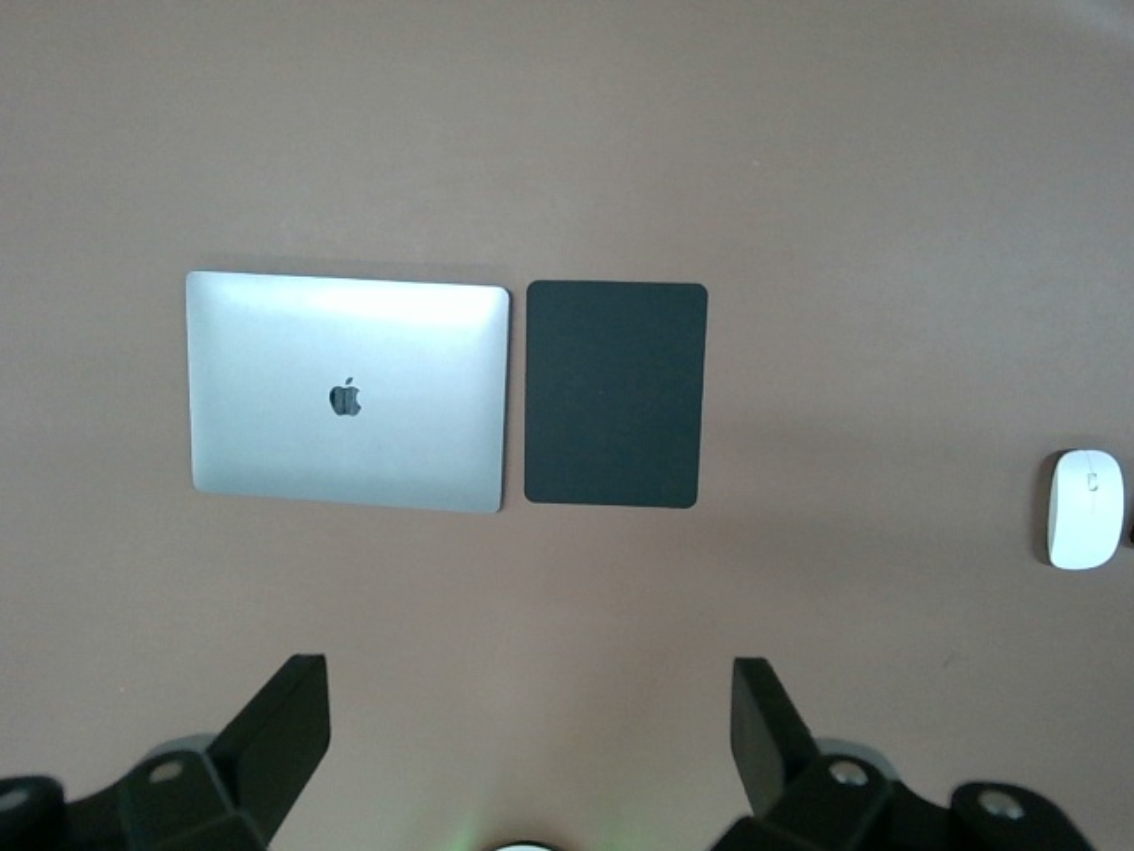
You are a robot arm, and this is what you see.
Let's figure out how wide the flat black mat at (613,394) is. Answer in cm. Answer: About 16.4 centimetres
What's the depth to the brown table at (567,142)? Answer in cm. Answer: About 60.5 centimetres
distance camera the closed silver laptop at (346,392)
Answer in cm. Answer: About 64.4 centimetres
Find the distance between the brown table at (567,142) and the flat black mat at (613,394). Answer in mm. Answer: About 227 millimetres
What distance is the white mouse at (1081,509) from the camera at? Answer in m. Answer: About 0.610 metres
